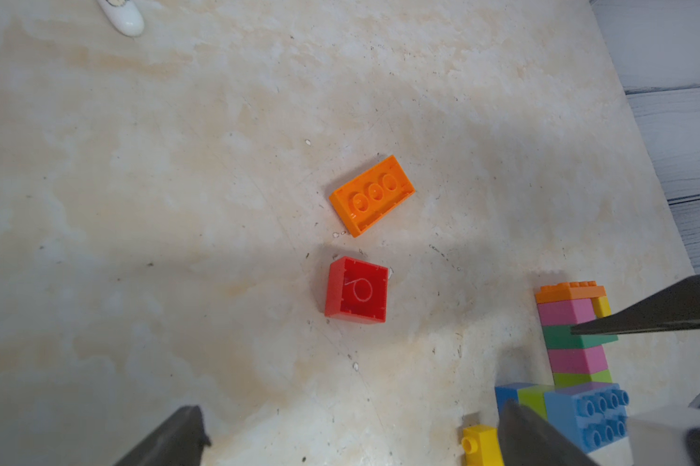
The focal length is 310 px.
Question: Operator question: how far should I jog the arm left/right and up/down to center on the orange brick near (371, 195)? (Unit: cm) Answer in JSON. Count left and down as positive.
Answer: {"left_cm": -1.9, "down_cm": -1.3}

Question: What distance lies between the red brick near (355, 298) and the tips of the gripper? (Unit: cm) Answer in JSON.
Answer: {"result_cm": 8.8}

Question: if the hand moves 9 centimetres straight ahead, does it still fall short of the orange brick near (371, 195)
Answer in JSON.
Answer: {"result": true}

